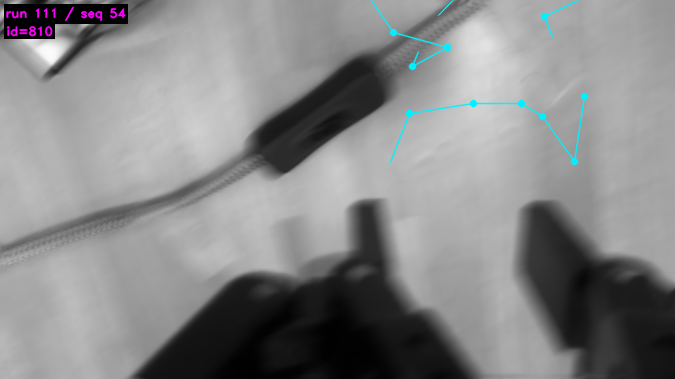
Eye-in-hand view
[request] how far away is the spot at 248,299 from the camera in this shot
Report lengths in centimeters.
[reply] Roughly 11.6 centimetres
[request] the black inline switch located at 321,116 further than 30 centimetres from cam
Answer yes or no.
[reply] No
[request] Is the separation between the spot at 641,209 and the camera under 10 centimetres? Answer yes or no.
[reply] No
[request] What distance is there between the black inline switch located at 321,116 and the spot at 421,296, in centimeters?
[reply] Roughly 10.2 centimetres
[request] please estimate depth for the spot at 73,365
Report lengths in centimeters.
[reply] Roughly 29.6 centimetres
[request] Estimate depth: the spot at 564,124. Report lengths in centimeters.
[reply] Roughly 25.6 centimetres
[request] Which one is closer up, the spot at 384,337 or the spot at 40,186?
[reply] The spot at 384,337
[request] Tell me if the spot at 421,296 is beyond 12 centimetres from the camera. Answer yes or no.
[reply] Yes
